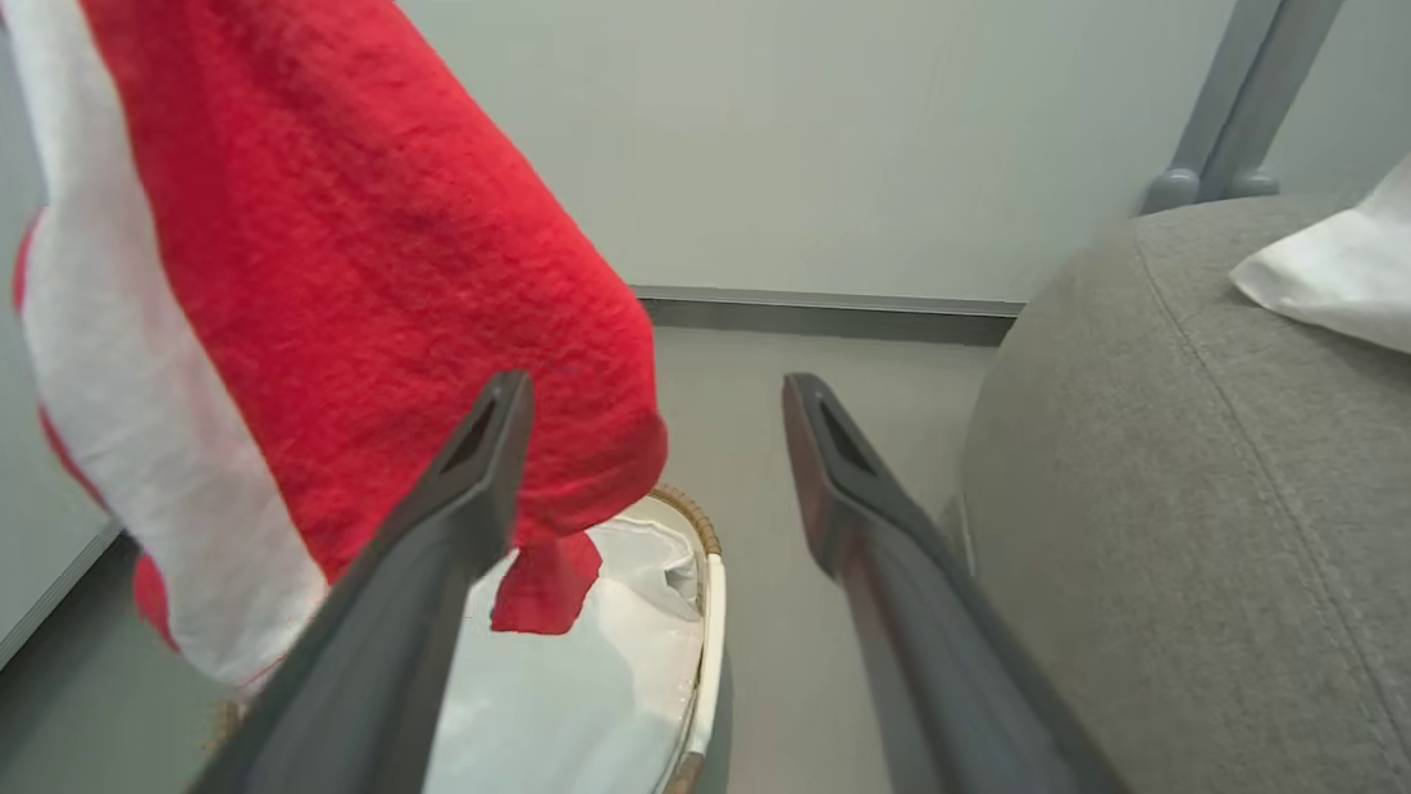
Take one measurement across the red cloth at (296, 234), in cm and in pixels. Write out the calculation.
Real span ≈ 7.3 cm
Endpoints: (175, 299), (497, 128)
Span in the image = √((497 − 175)² + (299 − 128)²) = 365 px
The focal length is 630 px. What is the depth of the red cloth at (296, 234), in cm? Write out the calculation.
Depth = focal length × real span ÷ span in the image = 630 × 7.3 ÷ 365 = 12.6 cm
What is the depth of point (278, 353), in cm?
13.7
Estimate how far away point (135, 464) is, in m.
0.115
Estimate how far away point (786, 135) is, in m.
0.606
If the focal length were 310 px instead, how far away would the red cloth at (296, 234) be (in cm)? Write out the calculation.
Depth = focal length × real span ÷ span in the image = 310 × 7.3 ÷ 365 = 6.2 cm
